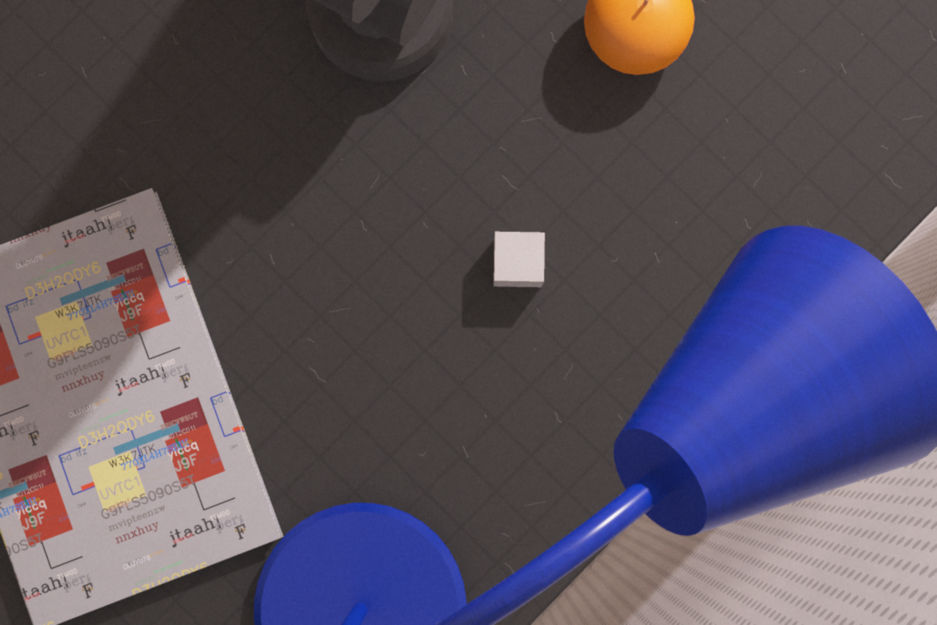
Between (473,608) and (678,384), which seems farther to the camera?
(678,384)

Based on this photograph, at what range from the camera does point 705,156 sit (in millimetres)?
919

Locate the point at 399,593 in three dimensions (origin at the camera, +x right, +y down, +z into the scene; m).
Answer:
(-0.042, 0.172, 0.874)

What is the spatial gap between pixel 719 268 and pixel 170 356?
0.351 metres

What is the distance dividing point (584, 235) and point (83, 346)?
1.061ft

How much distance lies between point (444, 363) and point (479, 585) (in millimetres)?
141

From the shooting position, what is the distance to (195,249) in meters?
0.913

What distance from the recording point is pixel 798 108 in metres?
0.922

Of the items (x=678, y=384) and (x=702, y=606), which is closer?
(x=678, y=384)

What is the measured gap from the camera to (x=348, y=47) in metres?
0.890

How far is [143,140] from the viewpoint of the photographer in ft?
3.018

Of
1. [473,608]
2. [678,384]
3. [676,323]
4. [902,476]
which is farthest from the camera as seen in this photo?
[676,323]

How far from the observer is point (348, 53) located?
89.0cm

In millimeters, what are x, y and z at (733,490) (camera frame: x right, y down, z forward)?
(82, 56, 445)

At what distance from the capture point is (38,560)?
880 millimetres

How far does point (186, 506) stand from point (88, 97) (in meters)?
0.271

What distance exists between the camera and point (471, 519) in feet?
2.941

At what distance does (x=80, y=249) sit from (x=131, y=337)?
0.065 meters

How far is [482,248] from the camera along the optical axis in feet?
2.995

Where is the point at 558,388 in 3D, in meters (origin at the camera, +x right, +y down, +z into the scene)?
(0.057, 0.048, 0.904)

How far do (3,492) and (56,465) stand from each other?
37mm

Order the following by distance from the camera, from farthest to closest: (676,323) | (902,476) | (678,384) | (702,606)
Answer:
(702,606)
(676,323)
(902,476)
(678,384)
